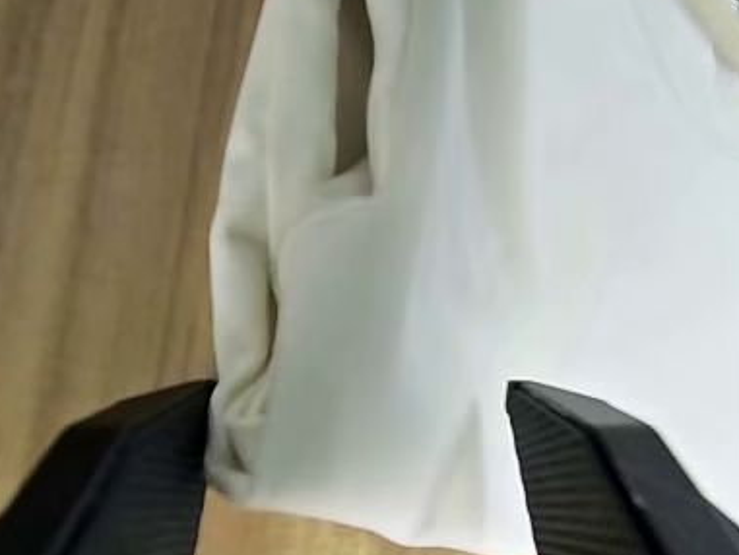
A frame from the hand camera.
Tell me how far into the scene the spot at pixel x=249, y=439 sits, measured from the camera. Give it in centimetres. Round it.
8

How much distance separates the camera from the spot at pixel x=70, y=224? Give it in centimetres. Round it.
11

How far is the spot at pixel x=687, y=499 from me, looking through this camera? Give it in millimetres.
64

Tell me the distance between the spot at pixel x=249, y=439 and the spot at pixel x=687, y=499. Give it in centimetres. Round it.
5

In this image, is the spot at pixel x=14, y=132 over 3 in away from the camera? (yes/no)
yes

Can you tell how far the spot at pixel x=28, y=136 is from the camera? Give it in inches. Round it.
4

